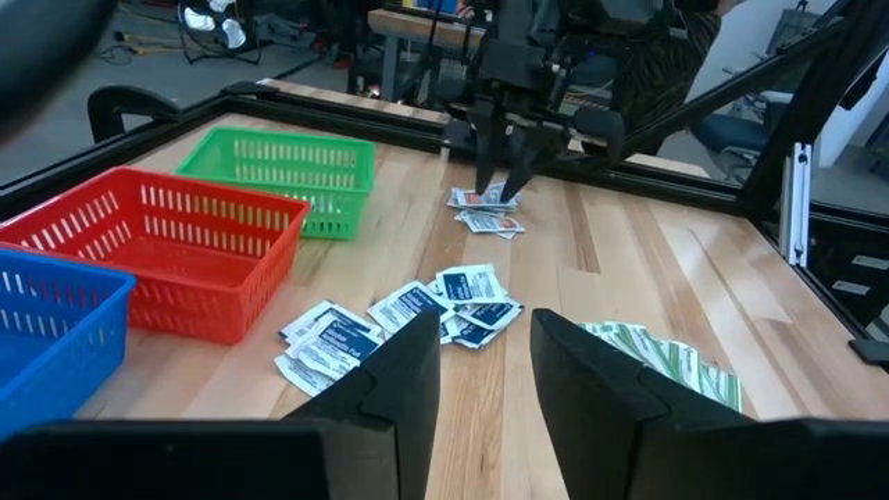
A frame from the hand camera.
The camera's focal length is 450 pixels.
Is the red basket at (202,236) closer to the image's left edge than to its right edge?
=> yes
Suppose the picture is shown in a mirror. Does the red basket at (202,236) then appear on the right?
=> yes
